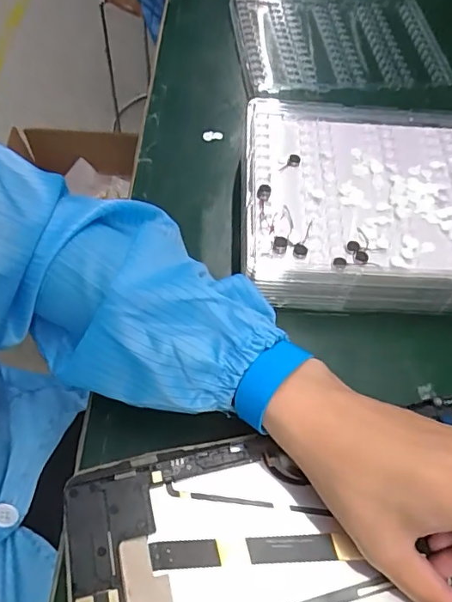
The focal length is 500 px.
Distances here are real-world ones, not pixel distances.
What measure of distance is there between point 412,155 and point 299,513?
0.288 metres

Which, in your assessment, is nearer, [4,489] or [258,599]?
[258,599]

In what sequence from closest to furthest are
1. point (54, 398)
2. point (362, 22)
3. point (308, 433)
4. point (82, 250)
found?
1. point (308, 433)
2. point (82, 250)
3. point (54, 398)
4. point (362, 22)

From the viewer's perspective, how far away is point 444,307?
363 mm

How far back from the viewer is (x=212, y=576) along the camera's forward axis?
0.831 ft

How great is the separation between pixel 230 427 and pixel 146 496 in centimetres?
6.3

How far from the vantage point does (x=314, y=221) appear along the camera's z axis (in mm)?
362

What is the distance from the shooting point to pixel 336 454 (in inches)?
9.52

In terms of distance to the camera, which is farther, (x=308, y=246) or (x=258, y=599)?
(x=308, y=246)

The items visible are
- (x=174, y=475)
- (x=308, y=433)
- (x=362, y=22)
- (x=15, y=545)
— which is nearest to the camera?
(x=308, y=433)

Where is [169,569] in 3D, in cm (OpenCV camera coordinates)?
(-2.9, 13.9, 25.4)

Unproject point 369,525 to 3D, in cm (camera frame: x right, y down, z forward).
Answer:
(6.8, 10.7, 23.3)

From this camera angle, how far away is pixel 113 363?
272 millimetres

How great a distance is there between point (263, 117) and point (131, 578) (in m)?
0.344

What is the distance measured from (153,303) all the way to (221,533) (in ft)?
0.422

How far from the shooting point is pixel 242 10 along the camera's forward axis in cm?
58.1

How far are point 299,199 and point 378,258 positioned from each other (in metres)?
0.072

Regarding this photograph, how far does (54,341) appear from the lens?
368mm

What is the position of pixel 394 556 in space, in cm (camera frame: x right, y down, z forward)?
(8.0, 12.1, 23.1)

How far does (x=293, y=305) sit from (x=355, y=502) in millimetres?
158

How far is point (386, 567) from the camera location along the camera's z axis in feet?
0.766

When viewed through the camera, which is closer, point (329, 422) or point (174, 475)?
point (329, 422)

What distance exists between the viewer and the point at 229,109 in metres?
0.488
